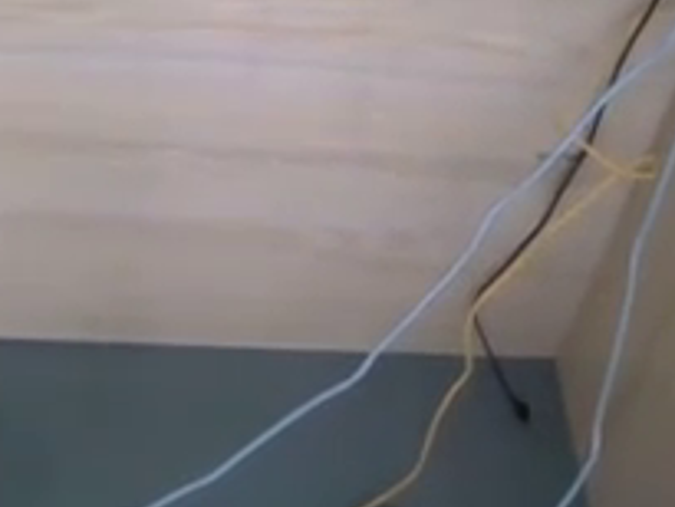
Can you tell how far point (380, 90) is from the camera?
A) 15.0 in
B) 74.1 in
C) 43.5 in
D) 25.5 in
C) 43.5 in
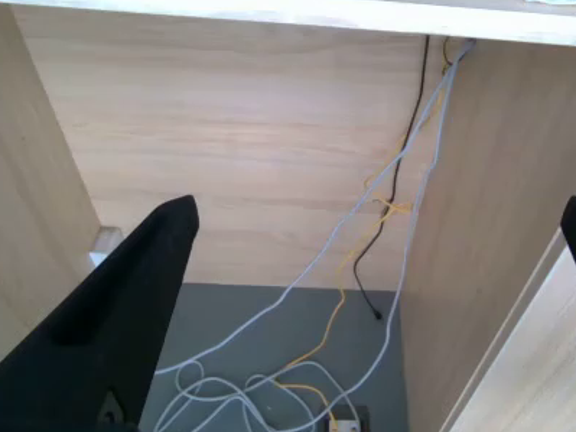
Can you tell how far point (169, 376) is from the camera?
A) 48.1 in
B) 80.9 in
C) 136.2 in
A) 48.1 in
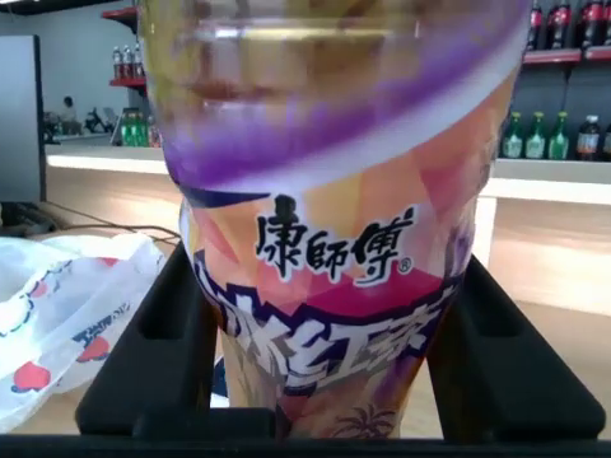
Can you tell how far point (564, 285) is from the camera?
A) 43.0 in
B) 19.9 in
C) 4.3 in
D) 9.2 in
B) 19.9 in
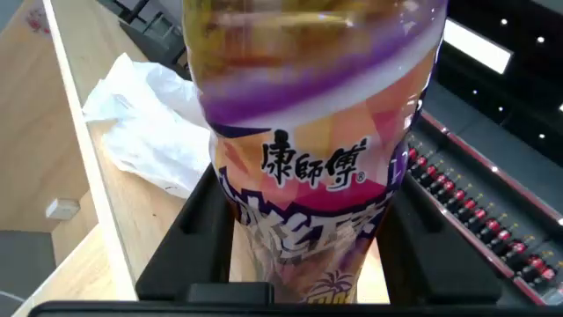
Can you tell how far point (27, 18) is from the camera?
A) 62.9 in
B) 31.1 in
B) 31.1 in
